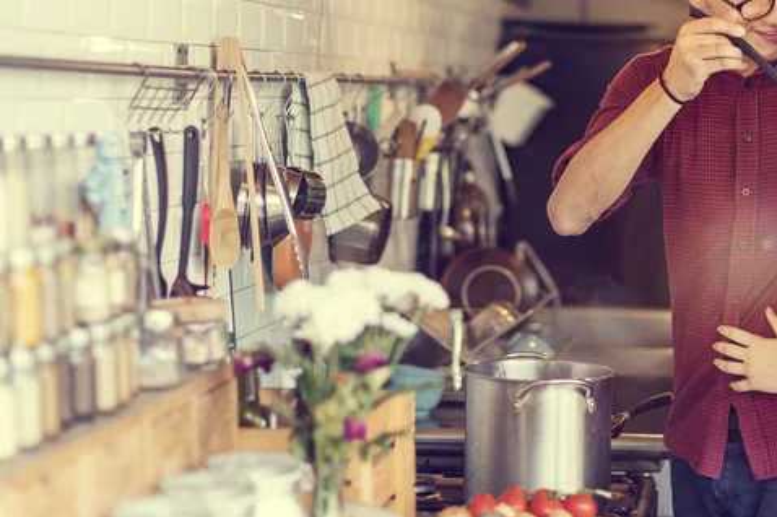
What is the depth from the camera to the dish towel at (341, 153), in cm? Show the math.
Edge pixels: (318, 72), (354, 224)
Actual span across the line of sight: about 35.1 cm
Span in pixels = sqrt((354 - 318)^2 + (224 - 72)^2) = 156 px
Focal length: about 1280 px
Depth = focal length * actual span / span in pixels = 1280 * 35.1 / 156 = 288.0 cm
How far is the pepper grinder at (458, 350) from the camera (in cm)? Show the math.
Edge pixels: (457, 308), (456, 391)
Actual span across the line of sight: about 21.1 cm
Span in pixels = sqrt((457 - 456)^2 + (391 - 308)^2) = 83 px
Depth = focal length * actual span / span in pixels = 1280 * 21.1 / 83 = 325.4 cm
